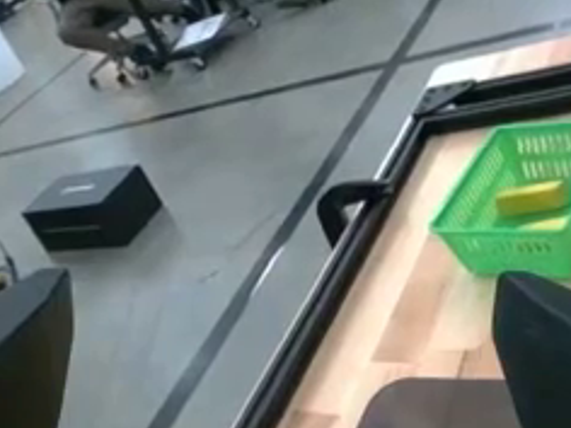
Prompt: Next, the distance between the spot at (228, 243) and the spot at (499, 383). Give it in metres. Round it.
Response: 2.08

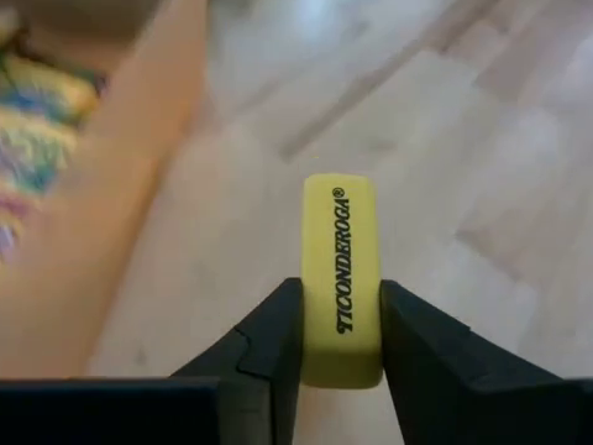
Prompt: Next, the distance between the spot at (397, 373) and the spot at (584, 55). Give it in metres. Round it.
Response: 0.38

